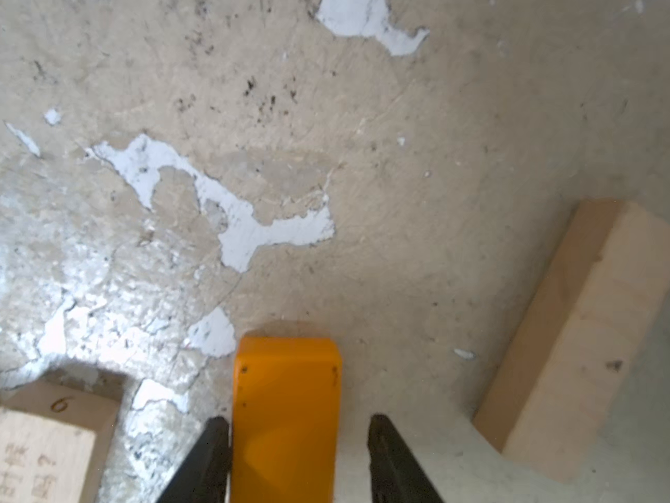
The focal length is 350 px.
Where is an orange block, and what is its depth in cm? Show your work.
Location: (288, 371)
Opposite edges: (232, 443), (335, 448)
Size in pixels = √((335 - 232)² + (448 - 443)²) = 103 px
Actual size ≈ 2.6 cm
Distance = focal length × actual size / size in pixels = 350 × 2.6 / 103 = 8.8 cm
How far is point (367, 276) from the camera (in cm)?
10.6
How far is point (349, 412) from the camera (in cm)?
10.9
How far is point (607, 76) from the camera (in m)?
0.107
